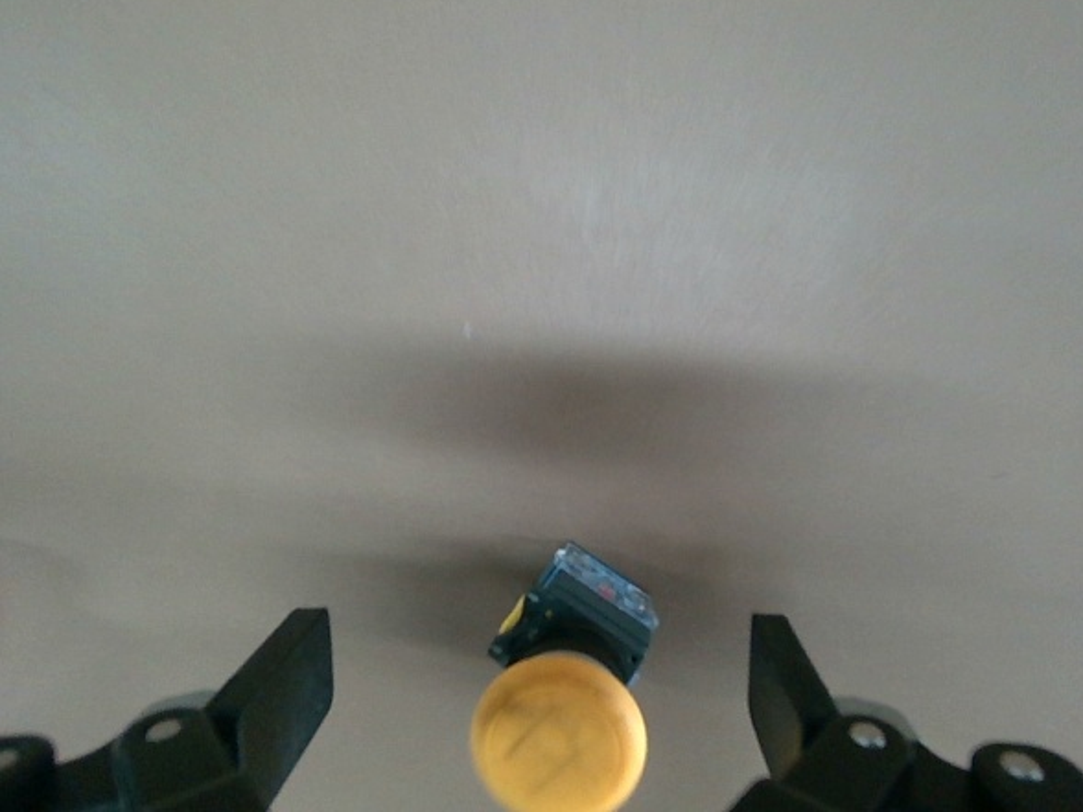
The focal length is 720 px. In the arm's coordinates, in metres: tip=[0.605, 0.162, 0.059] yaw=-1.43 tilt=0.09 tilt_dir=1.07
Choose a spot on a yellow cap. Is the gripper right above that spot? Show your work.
Yellow cap: pixel (558, 733)
Spot straight below the gripper: (562, 579)
Error right in the picture ≈ 0.004 m
Error up in the picture ≈ -0.018 m
Picture right, in the arm's axes = (cos(yaw), sin(yaw)) = (cos(-1.43), sin(-1.43)) = (0.140, -0.990)
Picture up, in the arm's axes = (-sin(yaw), cos(yaw)) = (0.990, 0.140)
Move = error right × picture right + error up × picture up = 0.004 × (0.140, -0.990) + (-0.018) × (0.990, 0.140) = (-0.017, -0.006) m
Goal = tip + move = (0.605, 0.162) + (-0.017, -0.006) = (0.588, 0.156) m
Distance to move = √((-0.017)² + (-0.006)²) = 0.018 m
Lined up (within 0.02 m)? 0.018 < 0.02, so yes
